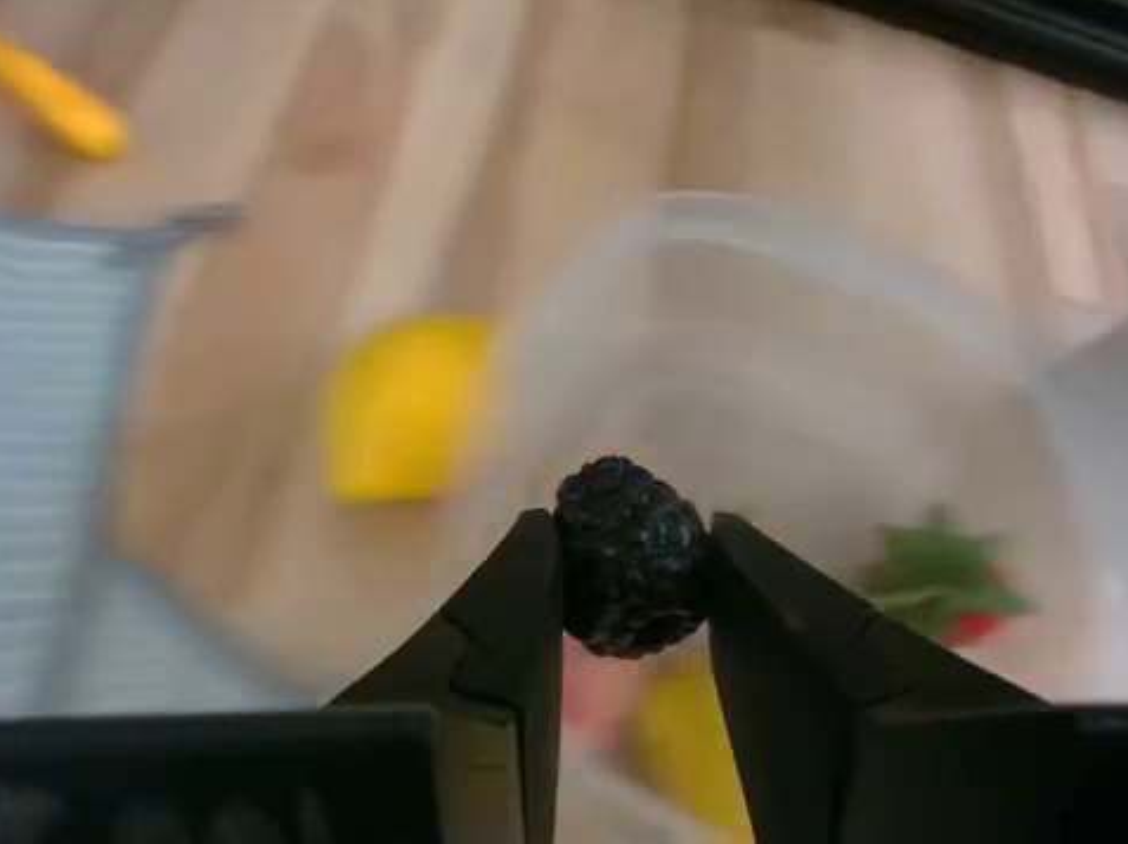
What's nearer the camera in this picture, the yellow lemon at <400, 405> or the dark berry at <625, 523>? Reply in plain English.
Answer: Between the yellow lemon at <400, 405> and the dark berry at <625, 523>, the one more in the foreground is the dark berry.
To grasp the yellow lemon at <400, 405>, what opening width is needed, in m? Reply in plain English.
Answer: To grasp the yellow lemon at <400, 405>, the gripper must open about 0.036 meters.
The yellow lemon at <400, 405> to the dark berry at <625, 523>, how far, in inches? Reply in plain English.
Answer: The yellow lemon at <400, 405> and the dark berry at <625, 523> are 3.7 inches apart.
